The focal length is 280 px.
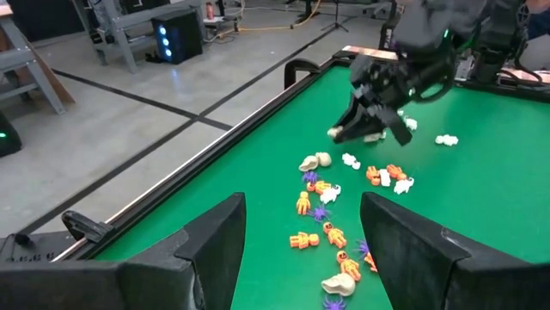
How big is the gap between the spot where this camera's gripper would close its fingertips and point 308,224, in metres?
0.289

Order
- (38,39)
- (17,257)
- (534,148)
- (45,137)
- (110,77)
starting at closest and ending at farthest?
(534,148) < (17,257) < (45,137) < (110,77) < (38,39)

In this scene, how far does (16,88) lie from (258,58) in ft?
6.914

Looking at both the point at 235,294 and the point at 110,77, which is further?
the point at 110,77

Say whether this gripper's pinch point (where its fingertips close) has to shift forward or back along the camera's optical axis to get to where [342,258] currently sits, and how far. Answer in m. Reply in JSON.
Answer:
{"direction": "forward", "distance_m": 0.230}

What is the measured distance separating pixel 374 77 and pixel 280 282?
29.3 centimetres

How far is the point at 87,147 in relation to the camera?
1895 mm

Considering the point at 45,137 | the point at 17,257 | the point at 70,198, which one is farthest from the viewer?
the point at 45,137

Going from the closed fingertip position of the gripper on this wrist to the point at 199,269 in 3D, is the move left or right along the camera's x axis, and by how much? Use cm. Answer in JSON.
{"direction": "left", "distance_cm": 2.8}

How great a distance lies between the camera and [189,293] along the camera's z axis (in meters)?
0.057

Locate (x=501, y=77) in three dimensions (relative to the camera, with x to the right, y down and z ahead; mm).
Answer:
(506, -180, 624)

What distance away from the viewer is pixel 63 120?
7.240 feet

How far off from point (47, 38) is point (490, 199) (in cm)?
486.5

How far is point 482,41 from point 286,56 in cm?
255.3

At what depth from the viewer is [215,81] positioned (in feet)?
8.573

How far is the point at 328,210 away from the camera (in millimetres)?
403

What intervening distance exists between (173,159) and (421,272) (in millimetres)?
1811

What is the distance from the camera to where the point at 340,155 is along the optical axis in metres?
0.493

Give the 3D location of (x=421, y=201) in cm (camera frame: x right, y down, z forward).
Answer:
(20.7, 6.5, 40.1)

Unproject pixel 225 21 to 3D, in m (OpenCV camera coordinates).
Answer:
(-0.699, -1.795, 3.669)

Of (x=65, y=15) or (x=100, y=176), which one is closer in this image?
(x=100, y=176)

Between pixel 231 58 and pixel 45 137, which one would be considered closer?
pixel 45 137

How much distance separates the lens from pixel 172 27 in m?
2.924

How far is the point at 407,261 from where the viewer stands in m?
0.074

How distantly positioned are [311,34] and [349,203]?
137.52 inches

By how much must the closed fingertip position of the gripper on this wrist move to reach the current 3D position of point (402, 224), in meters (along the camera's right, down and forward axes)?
(0.024, 0.000, -0.033)

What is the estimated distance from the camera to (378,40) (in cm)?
315.1
